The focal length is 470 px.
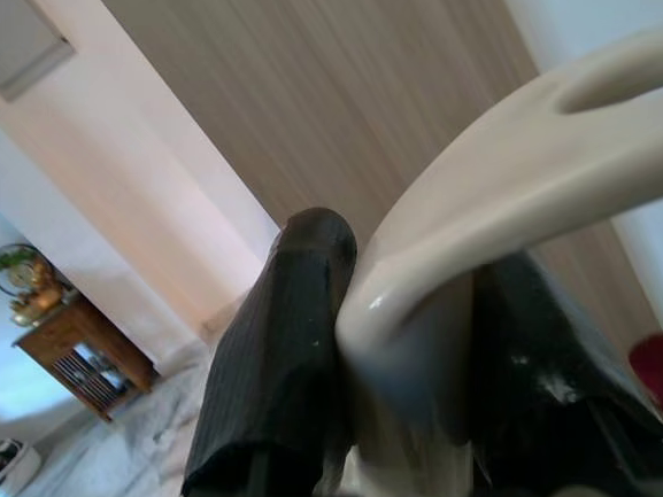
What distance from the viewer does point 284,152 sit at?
65.6 cm

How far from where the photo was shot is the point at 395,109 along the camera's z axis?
0.653 m

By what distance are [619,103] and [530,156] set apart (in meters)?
0.015

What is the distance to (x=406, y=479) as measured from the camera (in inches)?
2.90

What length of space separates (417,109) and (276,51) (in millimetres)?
210

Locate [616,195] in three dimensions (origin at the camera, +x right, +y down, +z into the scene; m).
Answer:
(0.038, -0.007, 0.061)

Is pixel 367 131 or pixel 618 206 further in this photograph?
pixel 367 131

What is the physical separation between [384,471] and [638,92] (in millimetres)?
75

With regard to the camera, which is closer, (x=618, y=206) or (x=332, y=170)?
(x=618, y=206)

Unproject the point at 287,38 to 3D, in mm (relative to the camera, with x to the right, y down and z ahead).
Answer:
(-58, -278, 610)

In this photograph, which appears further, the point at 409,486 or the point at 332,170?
the point at 332,170

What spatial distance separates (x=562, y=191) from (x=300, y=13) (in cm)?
62.1

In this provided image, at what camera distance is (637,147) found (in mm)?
60

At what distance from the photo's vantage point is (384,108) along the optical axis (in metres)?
0.651

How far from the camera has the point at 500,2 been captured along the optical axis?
622 millimetres

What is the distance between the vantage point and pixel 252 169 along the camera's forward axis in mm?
658

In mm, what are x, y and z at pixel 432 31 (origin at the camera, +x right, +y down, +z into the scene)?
(138, -296, 625)

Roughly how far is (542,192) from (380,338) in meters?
0.031

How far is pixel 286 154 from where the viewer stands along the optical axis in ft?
2.156

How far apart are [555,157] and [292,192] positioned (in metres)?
0.619

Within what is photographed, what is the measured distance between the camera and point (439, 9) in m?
0.617
